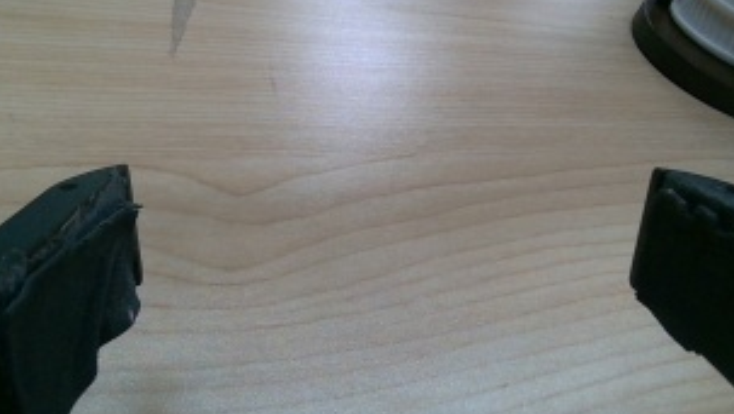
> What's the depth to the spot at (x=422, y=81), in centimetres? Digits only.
19.8
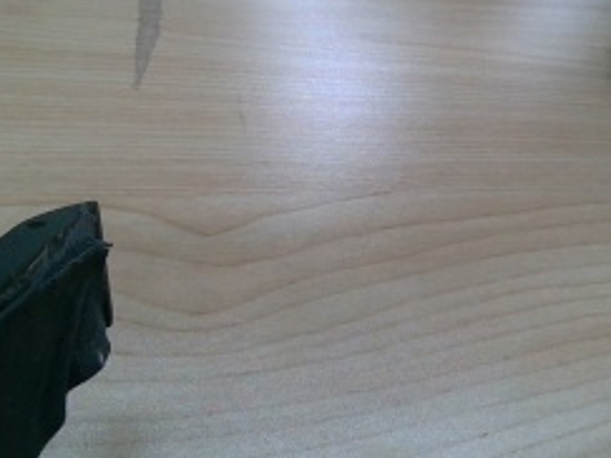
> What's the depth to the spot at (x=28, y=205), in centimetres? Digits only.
14.4
